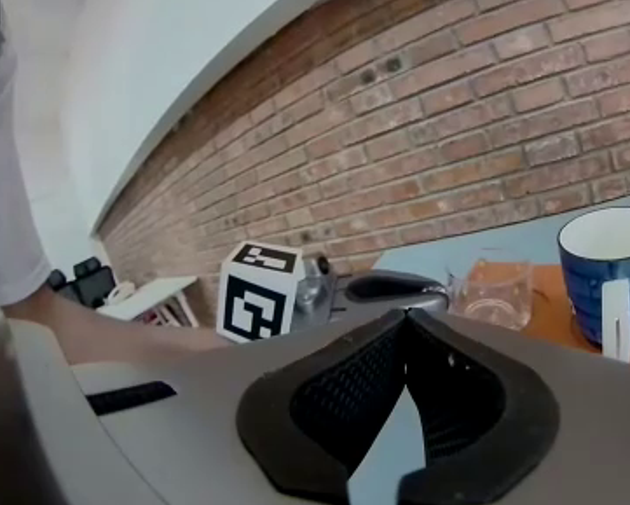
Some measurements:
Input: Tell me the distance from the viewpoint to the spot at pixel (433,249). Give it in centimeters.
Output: 59.1
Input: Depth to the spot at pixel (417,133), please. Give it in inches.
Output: 20.4
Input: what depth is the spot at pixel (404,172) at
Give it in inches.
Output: 23.0
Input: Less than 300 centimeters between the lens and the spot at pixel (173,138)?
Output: Yes
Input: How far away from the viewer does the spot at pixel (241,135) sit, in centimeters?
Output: 86.9
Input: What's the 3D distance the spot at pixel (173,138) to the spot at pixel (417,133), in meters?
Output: 1.126
